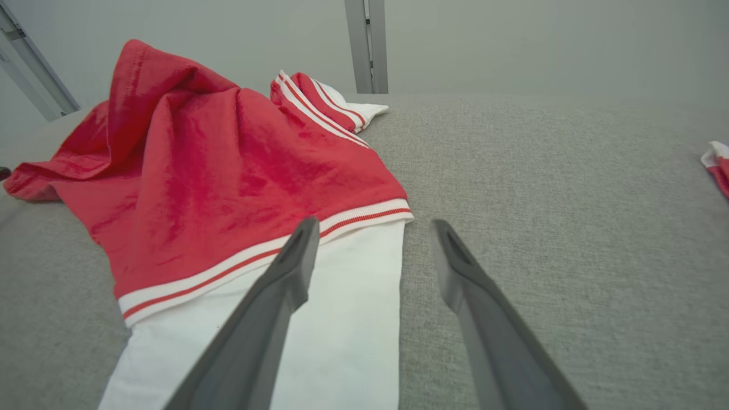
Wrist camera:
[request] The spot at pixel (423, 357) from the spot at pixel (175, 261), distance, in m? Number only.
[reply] 0.145
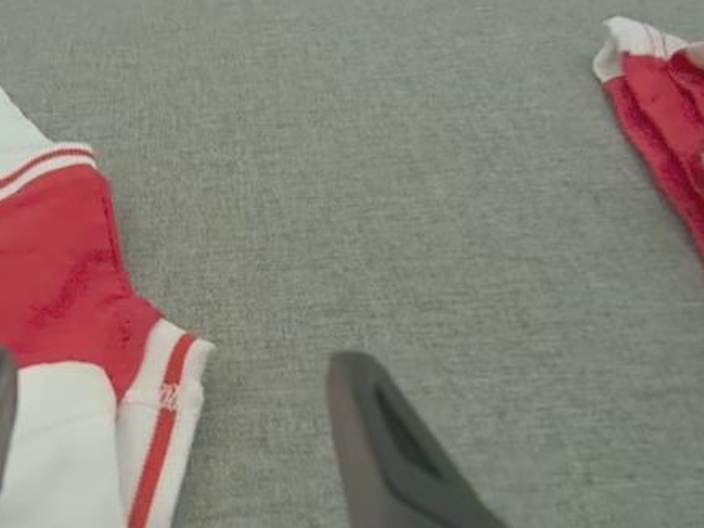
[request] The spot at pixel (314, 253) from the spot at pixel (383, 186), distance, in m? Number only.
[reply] 0.033
